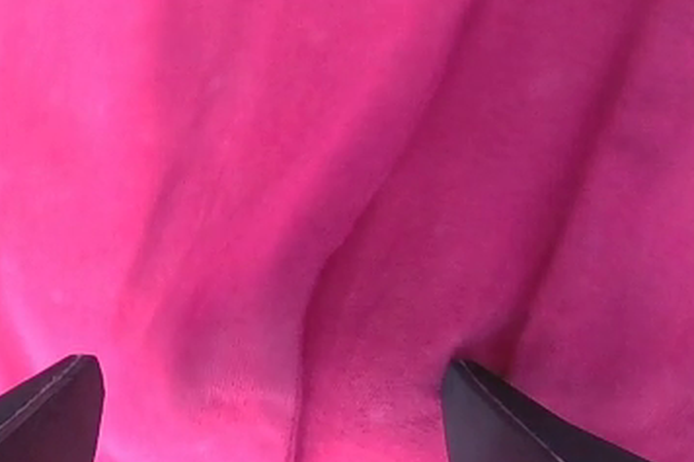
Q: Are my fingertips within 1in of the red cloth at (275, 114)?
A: Nope
